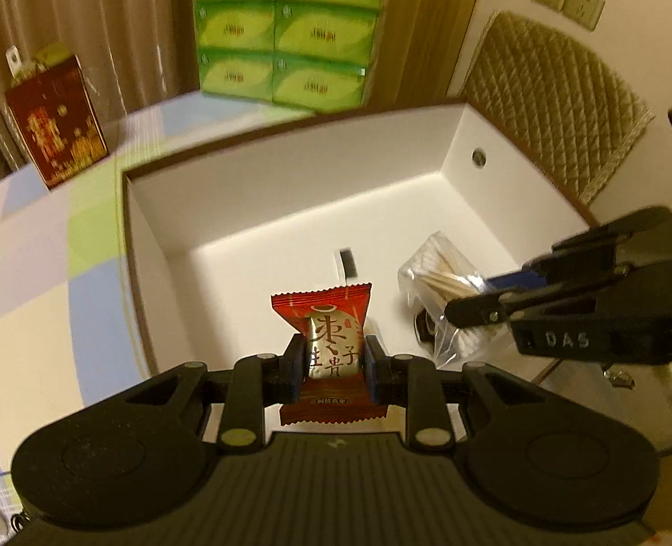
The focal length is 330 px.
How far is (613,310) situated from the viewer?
0.086 meters

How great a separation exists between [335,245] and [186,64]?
1249 mm

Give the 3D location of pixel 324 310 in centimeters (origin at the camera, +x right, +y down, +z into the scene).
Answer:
(-0.5, 1.7, 15.3)

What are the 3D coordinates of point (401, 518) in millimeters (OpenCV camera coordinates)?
(10, 39, 41)

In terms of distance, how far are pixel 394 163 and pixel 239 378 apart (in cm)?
30.2

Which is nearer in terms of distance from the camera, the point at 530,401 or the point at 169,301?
the point at 530,401

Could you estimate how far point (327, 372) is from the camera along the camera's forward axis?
0.453 feet

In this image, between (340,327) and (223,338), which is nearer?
(340,327)

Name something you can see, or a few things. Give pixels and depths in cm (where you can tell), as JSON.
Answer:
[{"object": "cushion", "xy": [552, 103], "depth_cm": 51.3}, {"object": "gift bag", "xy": [58, 120]}, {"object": "tissue packs", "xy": [285, 35], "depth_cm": 34.7}, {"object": "cloth", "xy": [53, 254], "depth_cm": 27.3}, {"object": "sweet wrapper", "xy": [331, 334], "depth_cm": 14.6}]

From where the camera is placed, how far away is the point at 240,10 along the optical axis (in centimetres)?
32.4

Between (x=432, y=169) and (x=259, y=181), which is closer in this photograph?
(x=259, y=181)

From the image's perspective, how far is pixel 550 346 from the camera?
111 mm

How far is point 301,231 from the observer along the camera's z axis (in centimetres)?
32.2

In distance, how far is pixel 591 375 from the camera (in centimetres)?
26.5

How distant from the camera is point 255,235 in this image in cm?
31.3

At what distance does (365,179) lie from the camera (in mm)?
338

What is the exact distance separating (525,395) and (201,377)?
0.090 meters

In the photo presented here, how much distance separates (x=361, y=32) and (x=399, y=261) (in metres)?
0.281
